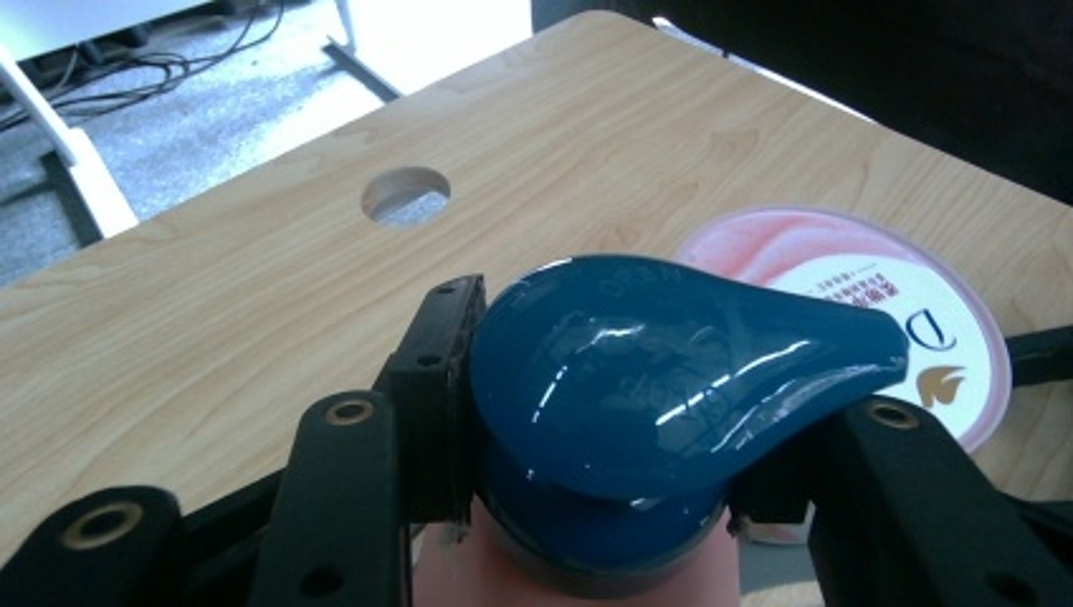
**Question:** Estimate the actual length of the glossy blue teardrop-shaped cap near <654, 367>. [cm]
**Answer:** 4.5 centimetres

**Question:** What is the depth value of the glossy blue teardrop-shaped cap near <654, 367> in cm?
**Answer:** 6.9 centimetres

